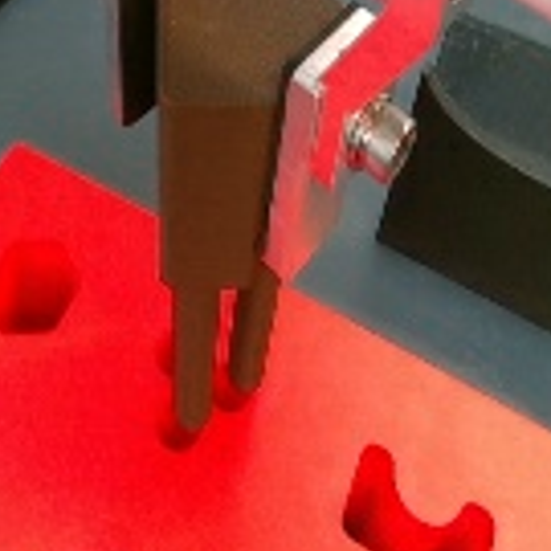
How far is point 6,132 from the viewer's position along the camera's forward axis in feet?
1.06

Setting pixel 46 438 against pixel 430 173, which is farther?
pixel 430 173

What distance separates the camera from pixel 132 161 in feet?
1.06

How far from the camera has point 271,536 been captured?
18.7cm

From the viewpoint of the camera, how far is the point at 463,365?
28.6cm

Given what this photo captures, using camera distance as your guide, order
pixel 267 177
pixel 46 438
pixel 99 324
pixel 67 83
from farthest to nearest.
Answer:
pixel 67 83 → pixel 99 324 → pixel 46 438 → pixel 267 177

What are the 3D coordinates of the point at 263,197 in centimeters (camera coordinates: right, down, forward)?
(-0.3, -1.1, 12.1)

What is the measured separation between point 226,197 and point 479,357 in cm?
19.9

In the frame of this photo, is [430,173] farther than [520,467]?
Yes

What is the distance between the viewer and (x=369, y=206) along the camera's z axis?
0.33m

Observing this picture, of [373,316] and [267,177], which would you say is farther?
[373,316]

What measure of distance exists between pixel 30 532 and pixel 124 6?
116 mm

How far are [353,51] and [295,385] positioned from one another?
4.69 inches

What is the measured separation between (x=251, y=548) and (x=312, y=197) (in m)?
0.10

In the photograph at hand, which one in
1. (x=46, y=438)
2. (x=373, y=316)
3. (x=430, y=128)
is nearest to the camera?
(x=46, y=438)

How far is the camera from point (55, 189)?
23.9 centimetres

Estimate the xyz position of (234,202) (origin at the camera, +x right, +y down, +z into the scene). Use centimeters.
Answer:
(-0.8, -1.0, 12.1)

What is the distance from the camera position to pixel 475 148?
267mm

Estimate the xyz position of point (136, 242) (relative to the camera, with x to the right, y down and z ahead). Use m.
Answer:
(-0.051, -0.009, 0.232)

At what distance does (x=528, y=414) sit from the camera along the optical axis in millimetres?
279

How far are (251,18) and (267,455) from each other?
0.11 metres

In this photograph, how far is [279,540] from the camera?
18.7 cm

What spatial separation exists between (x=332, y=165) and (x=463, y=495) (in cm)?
12.1
